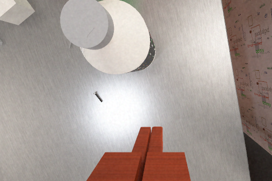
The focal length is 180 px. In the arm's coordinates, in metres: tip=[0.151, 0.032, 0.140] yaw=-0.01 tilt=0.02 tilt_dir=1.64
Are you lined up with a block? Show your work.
Block: at (8, 2)
Where the gripper would land: (159, 95)
Error right in the image ~ -0.221 m
Error up in the image ~ 0.149 m
Image right, in the arm's axes = (cos(yaw), sin(yaw)) = (cos(-0.01), sin(-0.01)) = (1.000, -0.010)
Image up, in the arm's axes = (-sin(yaw), cos(yaw)) = (0.010, 1.000)
Move = error right * image right + error up * image up = -0.221 * (1.000, -0.010) + 0.149 * (0.010, 1.000) = (-0.220, 0.151) m
Target = tip + move = (0.151, 0.032) + (-0.220, 0.151) = (-0.069, 0.183) m
Distance to move = sqrt((-0.220)**2 + 0.151**2) = 0.267 m
Lined up (within 0.02 m)? 0.267 >= 0.02, so no
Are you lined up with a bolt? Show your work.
Bolt: at (97, 96)
Where the gripper would land: (159, 95)
Error right in the image ~ -0.113 m
Error up in the image ~ 0.000 m
Image right, in the arm's axes = (cos(yaw), sin(yaw)) = (cos(-0.01), sin(-0.01)) = (1.000, -0.010)
Image up, in the arm's axes = (-sin(yaw), cos(yaw)) = (0.010, 1.000)
Move = error right * image right + error up * image up = -0.113 * (1.000, -0.010) + 0.000 * (0.010, 1.000) = (-0.113, 0.001) m
Target = tip + move = (0.151, 0.032) + (-0.113, 0.001) = (0.038, 0.033) m
Distance to move = sqrt((-0.113)**2 + 0.001**2) = 0.113 m
Lined up (within 0.02 m)? 0.113 >= 0.02, so no
